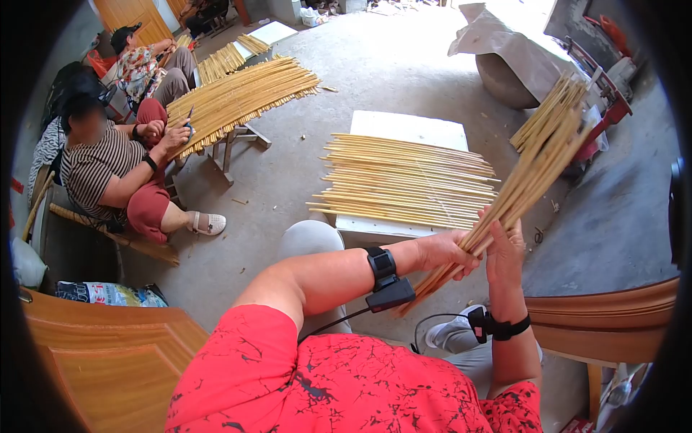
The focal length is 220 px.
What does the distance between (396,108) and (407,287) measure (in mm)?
977

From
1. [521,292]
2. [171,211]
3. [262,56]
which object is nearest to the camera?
[521,292]

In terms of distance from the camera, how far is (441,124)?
2.298 feet

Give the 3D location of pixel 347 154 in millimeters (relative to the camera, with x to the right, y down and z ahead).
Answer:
(0, -178, 650)

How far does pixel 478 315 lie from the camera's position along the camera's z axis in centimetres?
30.9

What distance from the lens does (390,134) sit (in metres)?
0.681

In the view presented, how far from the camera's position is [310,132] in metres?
1.001

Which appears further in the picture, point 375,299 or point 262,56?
point 262,56

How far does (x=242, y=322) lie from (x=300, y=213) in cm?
70.6

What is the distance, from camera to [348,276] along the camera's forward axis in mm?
296

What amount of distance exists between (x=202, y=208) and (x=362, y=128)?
828mm

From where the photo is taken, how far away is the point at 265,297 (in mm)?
241

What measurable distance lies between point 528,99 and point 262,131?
4.796 ft

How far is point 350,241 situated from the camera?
2.941 feet

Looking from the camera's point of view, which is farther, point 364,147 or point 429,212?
point 364,147

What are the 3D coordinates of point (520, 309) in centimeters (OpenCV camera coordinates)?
(27.1, 15.0, 24.4)

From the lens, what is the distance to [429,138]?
675 millimetres

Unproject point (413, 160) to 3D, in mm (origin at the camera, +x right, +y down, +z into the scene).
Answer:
(199, -161, 640)

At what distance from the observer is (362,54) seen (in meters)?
1.193

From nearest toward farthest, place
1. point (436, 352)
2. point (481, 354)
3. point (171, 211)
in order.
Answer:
point (481, 354) < point (171, 211) < point (436, 352)

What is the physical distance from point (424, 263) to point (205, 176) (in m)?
1.121

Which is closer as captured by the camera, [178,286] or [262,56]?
[178,286]

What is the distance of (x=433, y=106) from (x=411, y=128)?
501 millimetres
